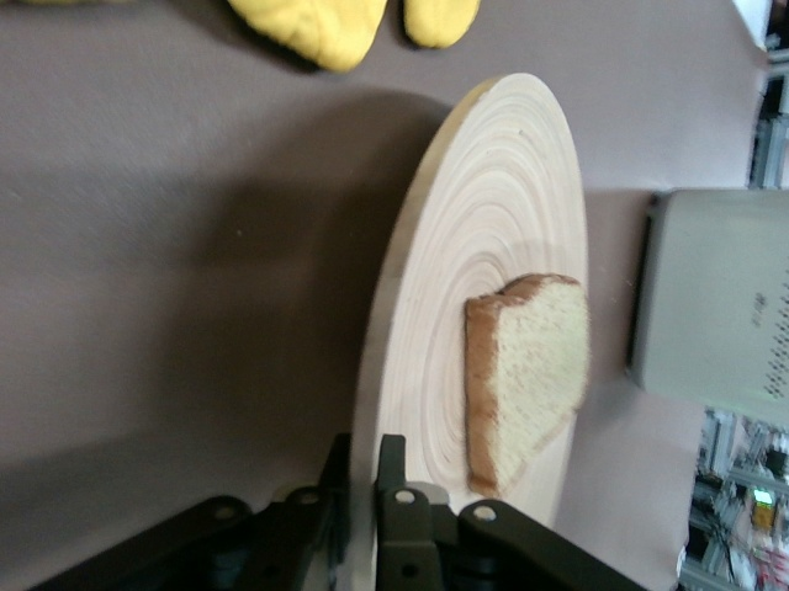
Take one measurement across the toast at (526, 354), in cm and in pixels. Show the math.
Real size ≈ 11.6 cm
Edge pixels: (526, 275), (526, 464)
Size in pixels = 464 - 275 = 189 px
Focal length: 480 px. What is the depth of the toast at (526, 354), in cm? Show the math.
Depth = focal length × real size / size in pixels = 480 × 11.6 / 189 = 29.5 cm
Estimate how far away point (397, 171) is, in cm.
23.2
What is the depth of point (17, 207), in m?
0.128
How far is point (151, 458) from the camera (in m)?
0.165
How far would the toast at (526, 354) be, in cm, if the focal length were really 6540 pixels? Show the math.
Depth = focal length × real size / size in pixels = 6540 × 11.6 / 189 = 401.4 cm
